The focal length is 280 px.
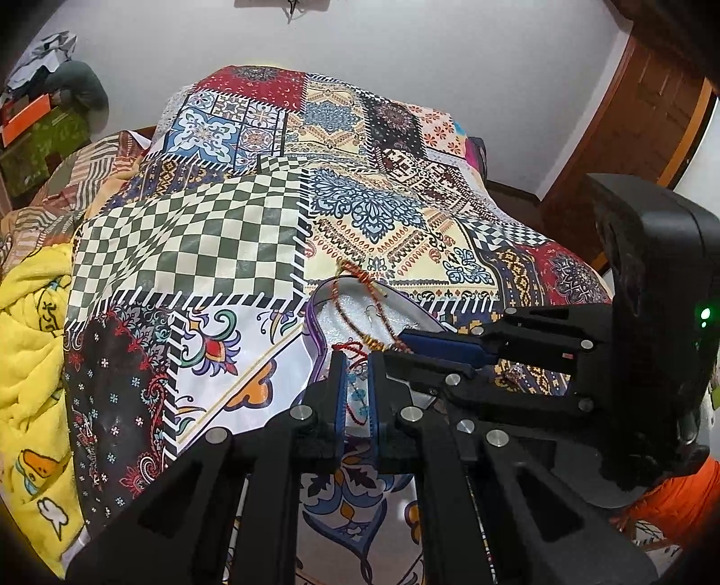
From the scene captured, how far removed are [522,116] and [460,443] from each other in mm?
1949

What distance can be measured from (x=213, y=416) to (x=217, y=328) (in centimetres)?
5.6

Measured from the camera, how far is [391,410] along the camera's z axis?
81 mm

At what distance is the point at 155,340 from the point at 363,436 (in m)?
0.14

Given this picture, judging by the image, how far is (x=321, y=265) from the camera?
0.680 feet

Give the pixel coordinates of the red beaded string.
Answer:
[357, 396]

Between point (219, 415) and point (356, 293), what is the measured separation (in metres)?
0.12

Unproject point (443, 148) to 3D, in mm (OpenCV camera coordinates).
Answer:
(203, -347, 597)

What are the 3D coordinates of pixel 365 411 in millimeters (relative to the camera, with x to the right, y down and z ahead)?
(2, 66, 141)

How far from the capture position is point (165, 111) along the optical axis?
0.36 meters

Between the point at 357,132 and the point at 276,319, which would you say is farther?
the point at 357,132

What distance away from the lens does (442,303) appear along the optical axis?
0.21 m

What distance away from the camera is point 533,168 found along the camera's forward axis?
5.453 ft

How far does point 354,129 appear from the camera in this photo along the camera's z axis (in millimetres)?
506

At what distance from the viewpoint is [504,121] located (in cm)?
132.4

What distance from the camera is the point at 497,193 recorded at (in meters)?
1.81

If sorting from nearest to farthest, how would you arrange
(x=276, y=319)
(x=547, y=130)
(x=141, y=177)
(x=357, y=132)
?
(x=276, y=319)
(x=141, y=177)
(x=357, y=132)
(x=547, y=130)

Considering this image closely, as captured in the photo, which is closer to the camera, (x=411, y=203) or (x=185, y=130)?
(x=411, y=203)
